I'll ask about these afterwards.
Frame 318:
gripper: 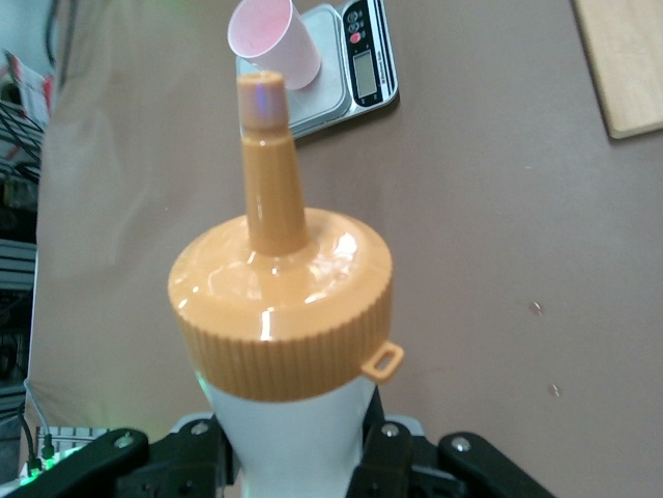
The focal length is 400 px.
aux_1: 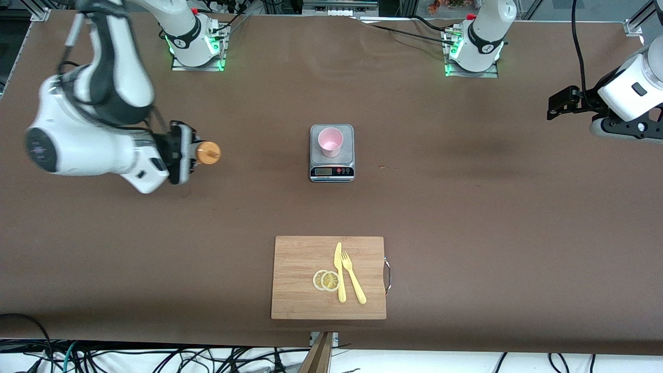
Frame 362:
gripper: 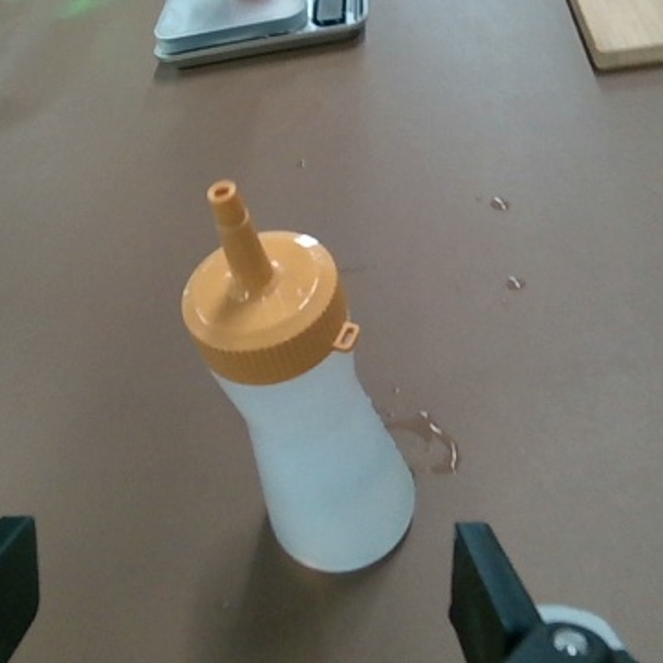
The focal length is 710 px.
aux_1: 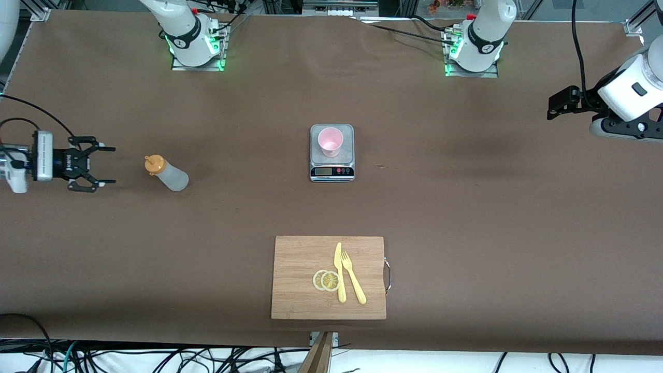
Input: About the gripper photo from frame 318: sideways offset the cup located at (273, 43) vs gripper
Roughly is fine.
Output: Estimate: 5cm to the left.
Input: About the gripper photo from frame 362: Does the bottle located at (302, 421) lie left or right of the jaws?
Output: It's right for the bottle located at (302, 421).
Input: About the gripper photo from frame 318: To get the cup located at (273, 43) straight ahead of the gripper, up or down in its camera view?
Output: It has to go up to point at the cup located at (273, 43).
